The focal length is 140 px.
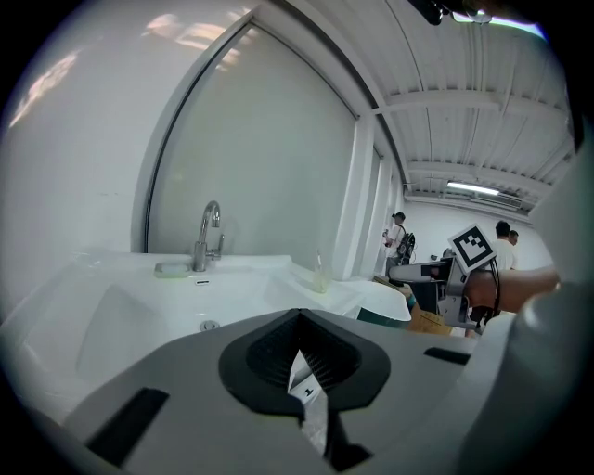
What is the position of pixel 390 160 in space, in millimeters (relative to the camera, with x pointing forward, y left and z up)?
(1993, -1609, 1332)

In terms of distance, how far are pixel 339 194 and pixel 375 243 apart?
121.5 centimetres

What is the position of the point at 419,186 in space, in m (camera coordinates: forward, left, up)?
(2.945, -3.306, 1.395)

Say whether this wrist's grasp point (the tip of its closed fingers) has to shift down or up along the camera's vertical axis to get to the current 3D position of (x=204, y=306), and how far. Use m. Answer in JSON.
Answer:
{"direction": "down", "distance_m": 0.192}

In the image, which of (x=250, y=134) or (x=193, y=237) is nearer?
(x=193, y=237)

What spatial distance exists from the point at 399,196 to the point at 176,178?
3.735 metres

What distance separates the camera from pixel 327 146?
1.112m

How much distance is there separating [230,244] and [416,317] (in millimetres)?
2034

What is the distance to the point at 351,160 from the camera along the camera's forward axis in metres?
1.419

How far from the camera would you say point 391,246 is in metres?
2.229

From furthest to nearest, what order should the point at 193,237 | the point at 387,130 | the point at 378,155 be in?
the point at 378,155 > the point at 387,130 > the point at 193,237

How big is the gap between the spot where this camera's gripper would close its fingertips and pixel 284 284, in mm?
476

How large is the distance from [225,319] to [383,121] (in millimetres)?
2707

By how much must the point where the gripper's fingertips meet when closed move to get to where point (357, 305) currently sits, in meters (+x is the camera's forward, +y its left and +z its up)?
(0.348, -0.212, -0.196)

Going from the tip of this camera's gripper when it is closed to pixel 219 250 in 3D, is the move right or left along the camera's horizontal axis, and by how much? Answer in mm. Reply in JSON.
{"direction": "left", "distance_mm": 310}

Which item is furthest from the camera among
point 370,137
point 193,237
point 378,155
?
point 378,155

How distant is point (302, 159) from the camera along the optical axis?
0.949 m

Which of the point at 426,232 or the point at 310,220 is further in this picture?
the point at 426,232

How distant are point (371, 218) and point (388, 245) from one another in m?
0.663

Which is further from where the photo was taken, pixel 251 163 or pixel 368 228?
pixel 368 228

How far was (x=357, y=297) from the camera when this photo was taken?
0.505 m

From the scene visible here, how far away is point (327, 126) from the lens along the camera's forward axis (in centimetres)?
107.1

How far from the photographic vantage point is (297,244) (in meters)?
1.058

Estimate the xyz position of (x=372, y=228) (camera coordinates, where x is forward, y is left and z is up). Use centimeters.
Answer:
(209.8, -121.1, 14.2)

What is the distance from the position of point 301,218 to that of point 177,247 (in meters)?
0.796

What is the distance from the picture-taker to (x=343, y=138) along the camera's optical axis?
127.3 cm

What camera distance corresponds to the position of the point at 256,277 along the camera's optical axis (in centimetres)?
57.3
